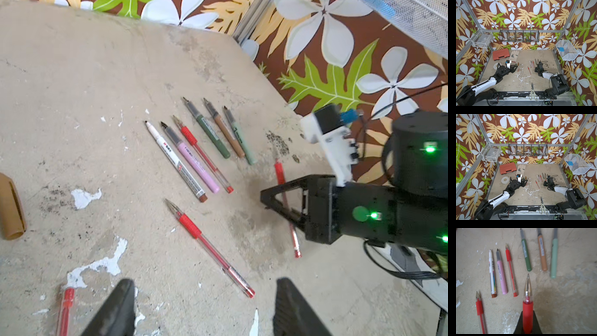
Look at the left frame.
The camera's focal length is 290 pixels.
Compute the displacement from the fingertips to the slim red cap at x=65, y=324 in the end-effector frame. (Unit: centimeters) No need to be exact.
left: 11 centimetres / down: 14 centimetres / forward: 7 centimetres
